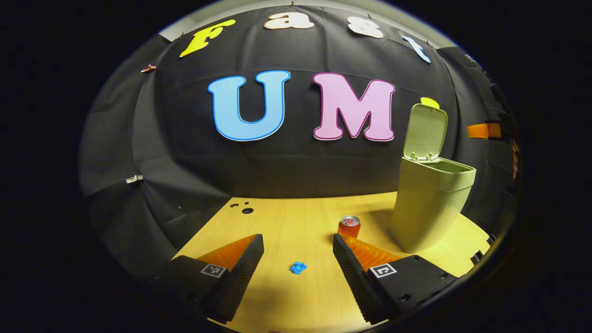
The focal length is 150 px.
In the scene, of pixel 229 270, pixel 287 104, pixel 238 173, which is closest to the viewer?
pixel 229 270

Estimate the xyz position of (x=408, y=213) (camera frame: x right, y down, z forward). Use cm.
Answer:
(31.5, 13.8, 31.3)

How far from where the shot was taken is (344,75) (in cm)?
45.5

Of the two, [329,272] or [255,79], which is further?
[255,79]

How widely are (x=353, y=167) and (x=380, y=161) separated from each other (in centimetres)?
13.6

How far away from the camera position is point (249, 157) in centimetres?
59.5

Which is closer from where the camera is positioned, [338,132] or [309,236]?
[309,236]

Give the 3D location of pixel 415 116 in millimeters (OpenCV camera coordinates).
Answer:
(353, -183, 308)

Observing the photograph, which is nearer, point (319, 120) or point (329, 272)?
point (329, 272)

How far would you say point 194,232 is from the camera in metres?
0.603

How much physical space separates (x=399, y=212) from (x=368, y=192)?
1.026 feet

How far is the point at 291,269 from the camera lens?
29.4cm

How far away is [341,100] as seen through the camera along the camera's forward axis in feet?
1.637

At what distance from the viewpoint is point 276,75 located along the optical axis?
17.88 inches

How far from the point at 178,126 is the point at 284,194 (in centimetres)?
63.1

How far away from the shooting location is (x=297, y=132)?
21.88 inches

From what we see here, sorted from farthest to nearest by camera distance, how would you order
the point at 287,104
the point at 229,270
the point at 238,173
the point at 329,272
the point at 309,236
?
the point at 238,173 → the point at 287,104 → the point at 309,236 → the point at 329,272 → the point at 229,270

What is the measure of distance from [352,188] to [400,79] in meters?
0.651

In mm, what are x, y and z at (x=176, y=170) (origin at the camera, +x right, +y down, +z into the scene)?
(-581, 1, 542)

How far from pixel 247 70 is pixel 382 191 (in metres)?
0.880

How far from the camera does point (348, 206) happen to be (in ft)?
2.021

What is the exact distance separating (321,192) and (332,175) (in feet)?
0.375

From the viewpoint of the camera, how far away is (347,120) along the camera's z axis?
532mm
